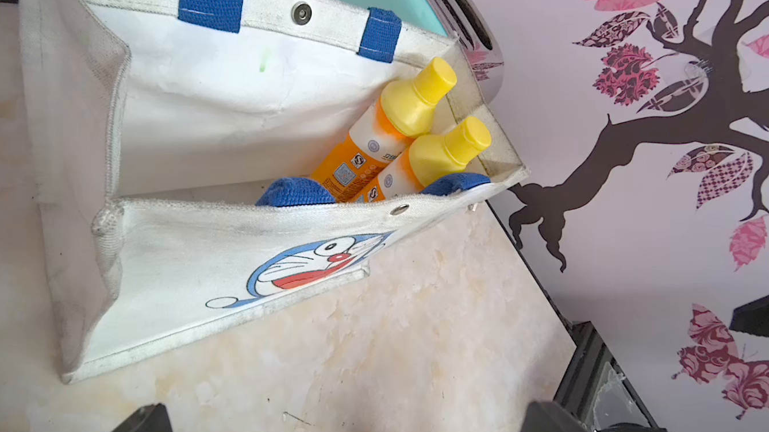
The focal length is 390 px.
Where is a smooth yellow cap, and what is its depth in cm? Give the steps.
Position in the image: (410, 98)
Edge pixels: (388, 118), (456, 81)
Apparent size = sqrt((456 - 388)**2 + (118 - 81)**2) = 77 px
Real size ~ 6.1 cm
Distance = focal length * real size / apparent size = 390 * 6.1 / 77 = 30.9 cm
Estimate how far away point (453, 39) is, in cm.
34.8
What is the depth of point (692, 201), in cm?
60.7
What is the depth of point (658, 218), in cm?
64.2
